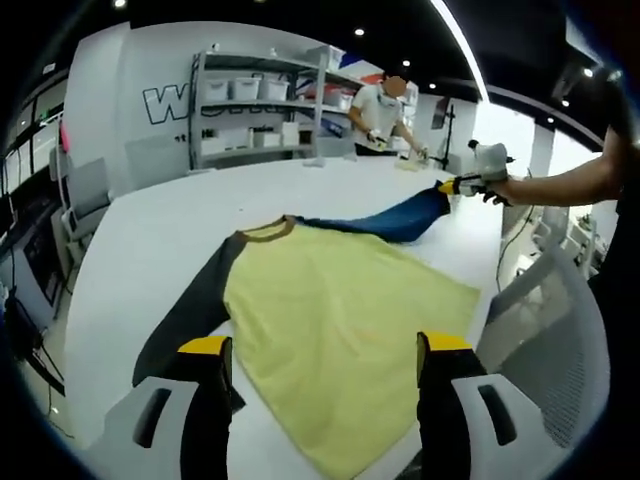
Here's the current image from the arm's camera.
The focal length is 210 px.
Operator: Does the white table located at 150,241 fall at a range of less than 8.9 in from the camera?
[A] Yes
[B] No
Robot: [B] No
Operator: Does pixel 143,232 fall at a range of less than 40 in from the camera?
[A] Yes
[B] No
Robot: [A] Yes
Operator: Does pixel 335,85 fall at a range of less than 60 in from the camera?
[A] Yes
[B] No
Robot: [B] No
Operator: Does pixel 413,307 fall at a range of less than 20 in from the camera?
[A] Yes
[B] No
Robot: [A] Yes
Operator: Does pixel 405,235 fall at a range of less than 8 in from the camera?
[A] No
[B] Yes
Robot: [A] No
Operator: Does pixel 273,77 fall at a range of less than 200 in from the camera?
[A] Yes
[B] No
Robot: [A] Yes
